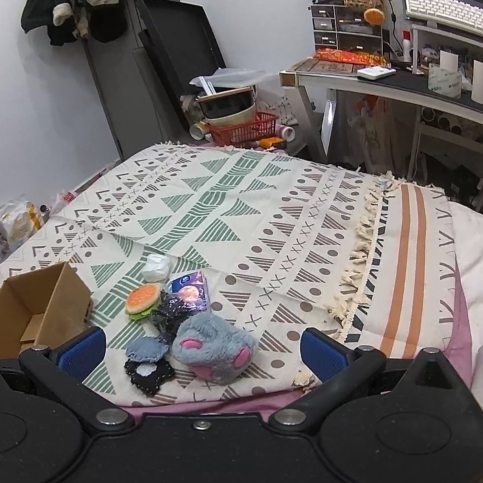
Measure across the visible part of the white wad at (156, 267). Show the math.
True size ≈ 4.7 cm
Edges: (145, 263), (171, 274)
Size in pixels = sqrt((171 - 145)^2 + (274 - 263)^2) = 28 px
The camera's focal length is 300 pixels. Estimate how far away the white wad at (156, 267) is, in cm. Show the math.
Distance from the camera = focal length * true size / size in pixels = 300 * 4.7 / 28 = 50.4 cm
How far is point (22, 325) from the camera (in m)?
0.477
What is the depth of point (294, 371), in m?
0.333
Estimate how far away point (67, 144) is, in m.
1.594
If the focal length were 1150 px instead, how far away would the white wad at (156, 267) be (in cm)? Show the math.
Distance from the camera = focal length * true size / size in pixels = 1150 * 4.7 / 28 = 193.0 cm
